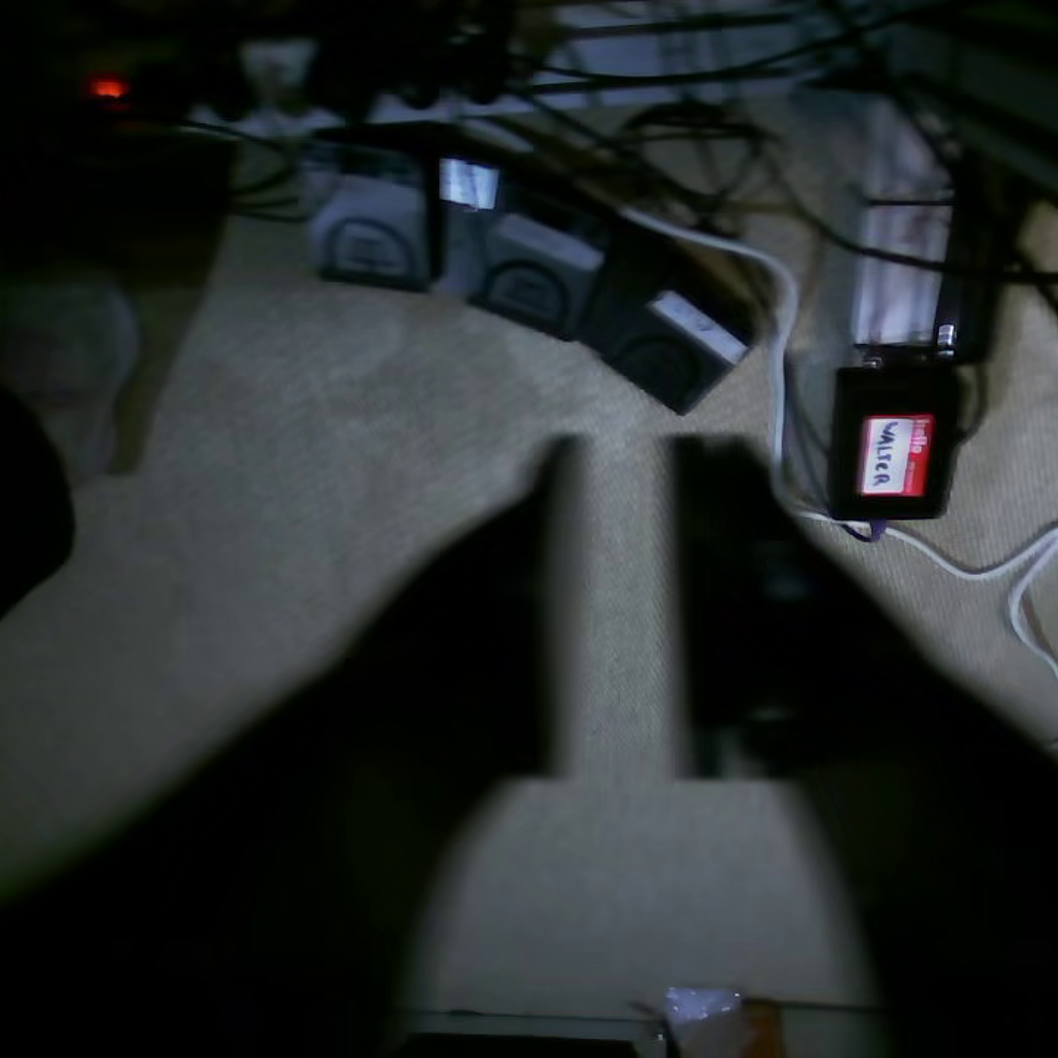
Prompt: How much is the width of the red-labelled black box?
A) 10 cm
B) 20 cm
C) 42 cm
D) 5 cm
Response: A)

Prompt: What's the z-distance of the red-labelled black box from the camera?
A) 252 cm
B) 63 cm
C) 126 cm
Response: B)

